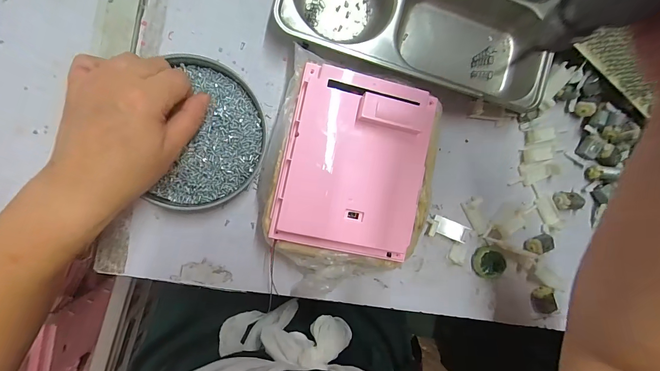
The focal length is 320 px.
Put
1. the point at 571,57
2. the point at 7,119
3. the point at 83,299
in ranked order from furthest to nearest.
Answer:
the point at 83,299 → the point at 571,57 → the point at 7,119

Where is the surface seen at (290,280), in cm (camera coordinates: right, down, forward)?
(-4.1, 9.7, 33.0)

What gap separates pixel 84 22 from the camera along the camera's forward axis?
28.8cm

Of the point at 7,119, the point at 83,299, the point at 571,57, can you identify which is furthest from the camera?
the point at 83,299

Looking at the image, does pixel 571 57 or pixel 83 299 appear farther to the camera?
pixel 83 299

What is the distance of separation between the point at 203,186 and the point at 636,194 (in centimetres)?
31.9

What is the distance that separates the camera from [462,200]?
14.46 inches

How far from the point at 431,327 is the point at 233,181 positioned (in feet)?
3.45

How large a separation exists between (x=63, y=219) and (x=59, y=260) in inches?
1.27

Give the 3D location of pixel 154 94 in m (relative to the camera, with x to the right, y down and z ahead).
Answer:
(-0.124, -0.064, 0.228)

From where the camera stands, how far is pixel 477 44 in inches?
14.03

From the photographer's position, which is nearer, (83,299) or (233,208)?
(233,208)

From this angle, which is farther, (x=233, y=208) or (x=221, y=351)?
(x=221, y=351)

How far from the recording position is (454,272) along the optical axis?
36.4 centimetres

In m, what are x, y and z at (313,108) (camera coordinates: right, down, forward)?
(-0.015, -0.067, 0.278)

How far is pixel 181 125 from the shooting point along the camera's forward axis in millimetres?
256

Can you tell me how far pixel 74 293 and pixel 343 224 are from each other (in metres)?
0.58

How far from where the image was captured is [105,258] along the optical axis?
303 mm

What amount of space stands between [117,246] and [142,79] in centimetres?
16.8

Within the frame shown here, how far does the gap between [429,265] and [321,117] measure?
0.678 ft

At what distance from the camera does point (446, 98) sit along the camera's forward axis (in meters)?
0.37

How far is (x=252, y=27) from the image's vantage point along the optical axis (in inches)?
12.57

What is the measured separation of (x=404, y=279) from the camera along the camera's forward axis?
0.35 metres
